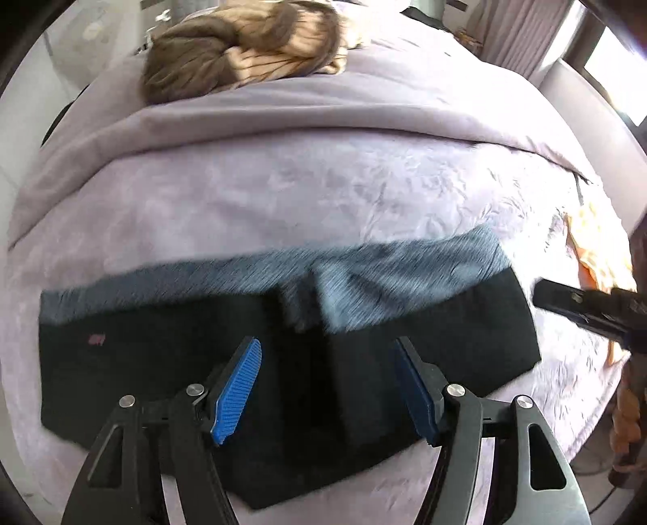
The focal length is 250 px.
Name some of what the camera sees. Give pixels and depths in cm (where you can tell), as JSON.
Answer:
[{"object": "black pants", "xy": [170, 363], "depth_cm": 16.1}, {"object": "brown ribbed garment", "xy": [243, 44]}, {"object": "orange cloth", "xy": [599, 250]}, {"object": "folded lilac blanket", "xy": [282, 108], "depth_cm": 24.7}]

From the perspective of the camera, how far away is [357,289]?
0.654ft

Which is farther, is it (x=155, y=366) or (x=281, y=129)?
(x=281, y=129)

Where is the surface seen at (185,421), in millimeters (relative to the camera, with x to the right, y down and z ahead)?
(-43, 45, 59)

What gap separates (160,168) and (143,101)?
0.155m

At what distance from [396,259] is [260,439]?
7.37 inches

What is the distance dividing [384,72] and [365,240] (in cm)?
38.7

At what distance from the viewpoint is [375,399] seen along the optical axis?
0.167 metres

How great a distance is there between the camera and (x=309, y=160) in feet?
0.827

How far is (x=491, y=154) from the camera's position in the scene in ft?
1.040

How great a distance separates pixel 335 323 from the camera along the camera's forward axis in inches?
7.33

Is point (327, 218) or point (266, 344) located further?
point (327, 218)

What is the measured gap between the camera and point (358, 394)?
168 millimetres

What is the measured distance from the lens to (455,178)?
0.274 m

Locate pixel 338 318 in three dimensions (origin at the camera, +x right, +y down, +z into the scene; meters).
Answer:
(0.010, 0.032, 0.188)

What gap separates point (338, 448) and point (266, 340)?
0.098 metres

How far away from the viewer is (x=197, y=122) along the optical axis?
237 millimetres

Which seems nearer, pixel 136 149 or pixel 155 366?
pixel 155 366
